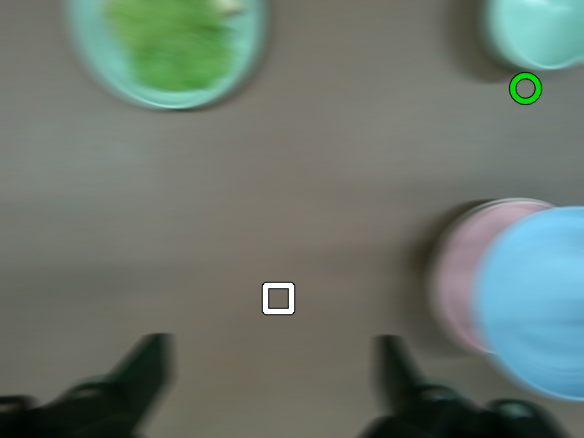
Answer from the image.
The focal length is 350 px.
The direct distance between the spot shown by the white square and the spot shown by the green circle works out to 41.5 centimeters.
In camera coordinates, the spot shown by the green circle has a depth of 44.6 centimeters.
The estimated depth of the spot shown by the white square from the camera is 46.1 centimeters.
